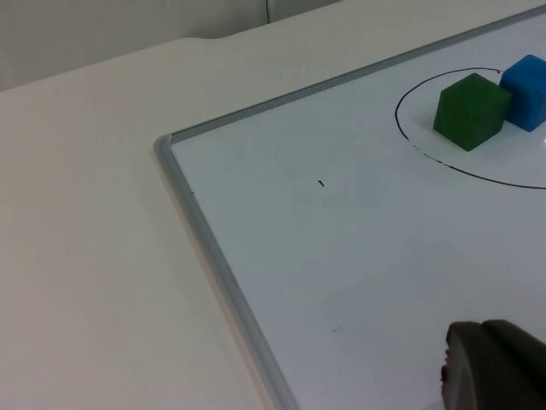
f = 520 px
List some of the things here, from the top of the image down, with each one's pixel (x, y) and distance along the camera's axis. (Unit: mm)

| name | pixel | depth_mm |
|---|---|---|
| blue cube | [525, 79] | 531 |
| green cube | [472, 110] | 515 |
| whiteboard | [345, 236] | 482 |

